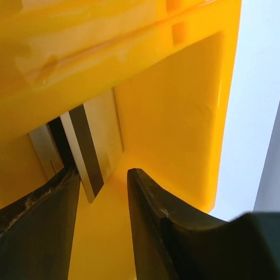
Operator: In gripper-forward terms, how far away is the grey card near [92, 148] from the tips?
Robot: 0.008 metres.
